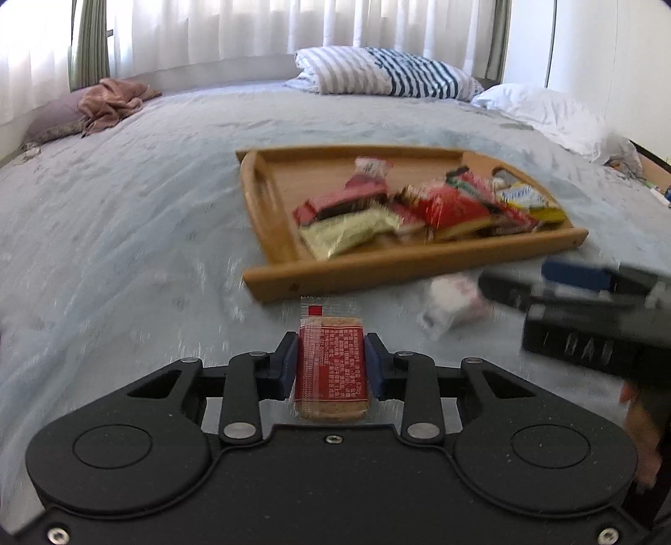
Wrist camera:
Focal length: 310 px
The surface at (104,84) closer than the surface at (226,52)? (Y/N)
Y.
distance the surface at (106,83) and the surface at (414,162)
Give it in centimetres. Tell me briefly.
That's roughly 131.5 centimetres.
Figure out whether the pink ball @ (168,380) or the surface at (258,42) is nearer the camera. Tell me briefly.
I can't find the pink ball in this picture.
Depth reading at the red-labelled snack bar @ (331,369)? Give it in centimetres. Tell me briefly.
13.0 centimetres from the camera.
